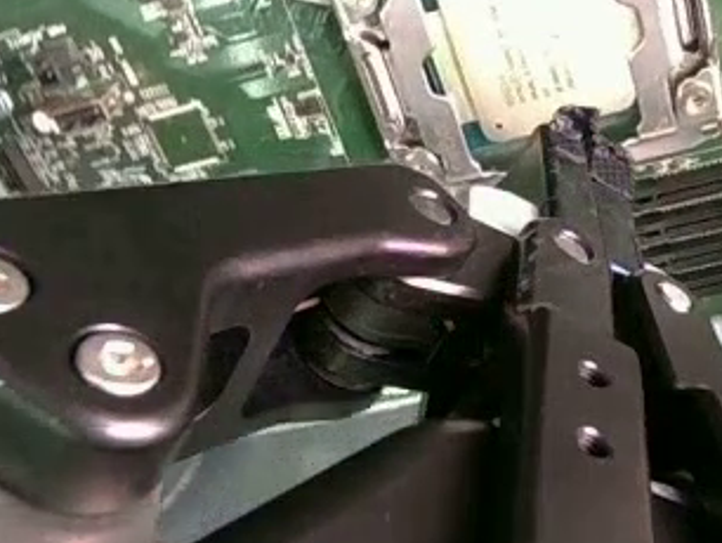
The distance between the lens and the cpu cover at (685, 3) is 20.2 cm.
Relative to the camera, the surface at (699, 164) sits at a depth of 22.9 cm.
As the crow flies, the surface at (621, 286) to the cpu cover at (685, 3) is 10.6 cm.
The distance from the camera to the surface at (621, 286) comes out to 12.6 cm.
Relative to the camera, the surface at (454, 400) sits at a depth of 11.3 cm.
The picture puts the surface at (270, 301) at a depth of 9.6 cm.
